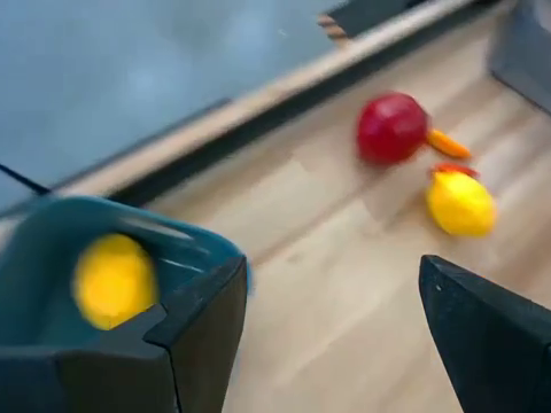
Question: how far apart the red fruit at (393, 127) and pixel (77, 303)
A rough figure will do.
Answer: 11 inches.

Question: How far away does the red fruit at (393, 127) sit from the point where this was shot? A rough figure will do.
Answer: 13 inches.

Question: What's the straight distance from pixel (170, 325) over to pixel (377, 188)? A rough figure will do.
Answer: 13 inches.

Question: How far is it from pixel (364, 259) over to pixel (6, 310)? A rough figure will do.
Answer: 10 inches.

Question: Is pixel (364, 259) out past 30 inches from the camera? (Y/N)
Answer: N.

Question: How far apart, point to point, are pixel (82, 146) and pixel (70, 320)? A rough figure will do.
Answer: 6 inches.

